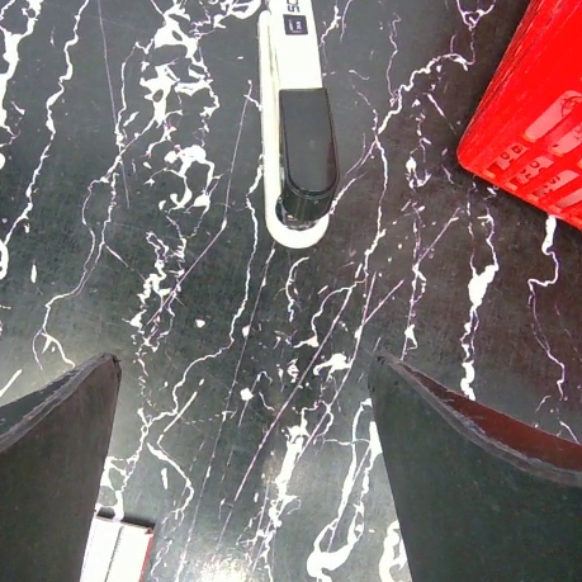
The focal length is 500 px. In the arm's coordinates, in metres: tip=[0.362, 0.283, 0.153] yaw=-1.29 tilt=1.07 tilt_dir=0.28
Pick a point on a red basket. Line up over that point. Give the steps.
Red basket: at (559, 128)
Where the gripper would land: (249, 386)
Error right in the image ≈ 0.142 m
Error up in the image ≈ 0.109 m
Image right, in the arm's axes = (cos(yaw), sin(yaw)) = (cos(-1.29), sin(-1.29)) = (0.277, -0.961)
Image up, in the arm's axes = (-sin(yaw), cos(yaw)) = (0.961, 0.277)
Move = error right × image right + error up × image up = 0.142 × (0.277, -0.961) + 0.109 × (0.961, 0.277) = (0.144, -0.106) m
Goal = tip + move = (0.362, 0.283) + (0.144, -0.106) = (0.506, 0.177) m
Distance to move = √(0.144² + (-0.106)²) = 0.179 m
Already lined up (within 0.02 m)? 0.179 ≥ 0.02, so no
